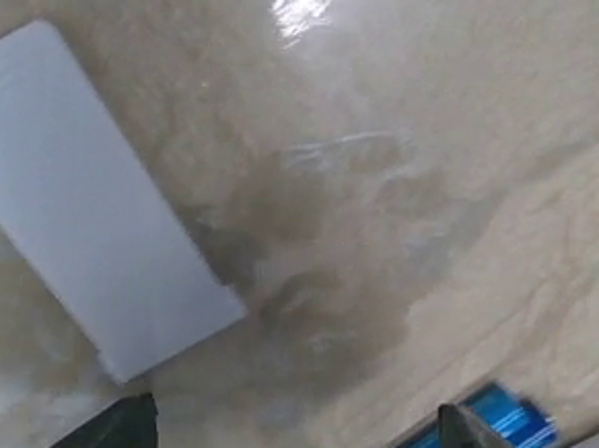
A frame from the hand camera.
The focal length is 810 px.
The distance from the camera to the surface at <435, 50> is 137mm.
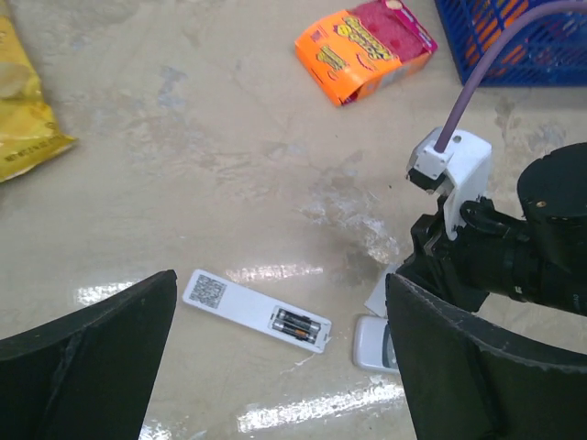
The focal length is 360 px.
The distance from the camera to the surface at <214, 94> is 432mm.
